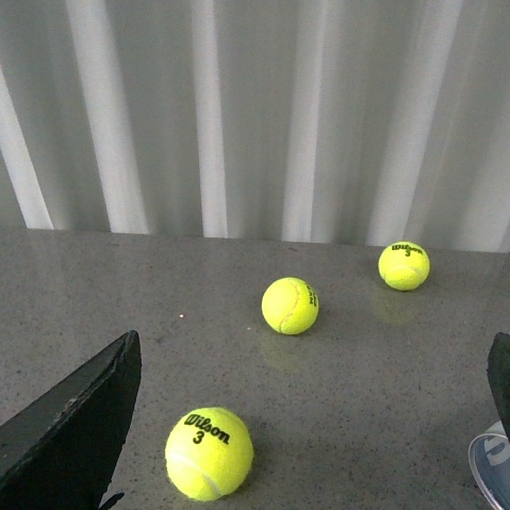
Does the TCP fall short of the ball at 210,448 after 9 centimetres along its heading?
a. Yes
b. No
a. Yes
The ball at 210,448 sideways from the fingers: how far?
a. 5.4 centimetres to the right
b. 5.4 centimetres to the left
b. 5.4 centimetres to the left
